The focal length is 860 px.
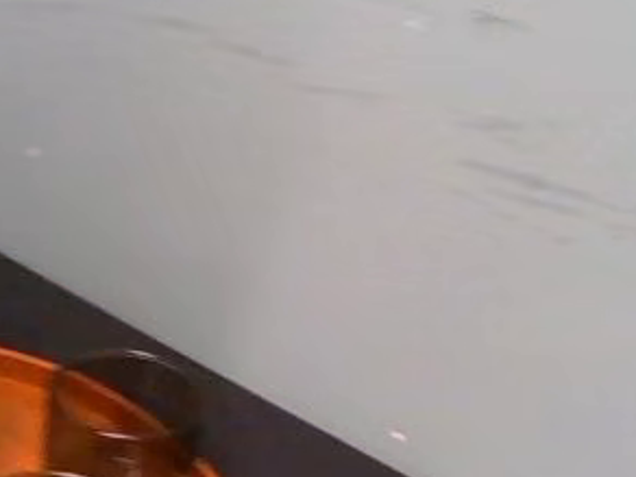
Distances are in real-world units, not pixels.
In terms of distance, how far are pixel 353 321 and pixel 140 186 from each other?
163mm

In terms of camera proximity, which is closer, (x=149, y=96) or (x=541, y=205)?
(x=541, y=205)

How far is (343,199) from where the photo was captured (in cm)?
45.4

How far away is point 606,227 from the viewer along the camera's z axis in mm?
386

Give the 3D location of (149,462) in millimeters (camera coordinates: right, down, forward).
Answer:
(-66, 87, 323)

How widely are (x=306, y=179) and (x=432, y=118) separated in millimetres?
78

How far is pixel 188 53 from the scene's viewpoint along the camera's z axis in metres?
0.493

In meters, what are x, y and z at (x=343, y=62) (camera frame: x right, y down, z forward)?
(0.012, -0.086, 0.442)

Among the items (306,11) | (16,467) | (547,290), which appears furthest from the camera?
(306,11)

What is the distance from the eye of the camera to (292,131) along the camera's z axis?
0.464 meters

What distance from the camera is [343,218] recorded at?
45.5 centimetres

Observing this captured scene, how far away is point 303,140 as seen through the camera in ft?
1.513

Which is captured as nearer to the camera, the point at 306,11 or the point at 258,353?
the point at 306,11

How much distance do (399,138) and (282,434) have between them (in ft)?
0.549

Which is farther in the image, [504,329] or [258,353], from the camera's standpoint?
[258,353]

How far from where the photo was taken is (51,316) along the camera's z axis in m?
0.529

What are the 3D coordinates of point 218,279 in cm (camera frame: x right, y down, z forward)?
(-5.9, 2.5, 50.6)

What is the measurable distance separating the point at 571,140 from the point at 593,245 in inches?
1.83

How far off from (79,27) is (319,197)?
0.635 ft

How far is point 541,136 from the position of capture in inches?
15.57

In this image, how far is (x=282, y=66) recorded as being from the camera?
18.16 inches

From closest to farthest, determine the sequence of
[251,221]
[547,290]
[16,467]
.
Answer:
[16,467] < [547,290] < [251,221]

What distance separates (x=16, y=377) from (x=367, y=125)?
0.724ft
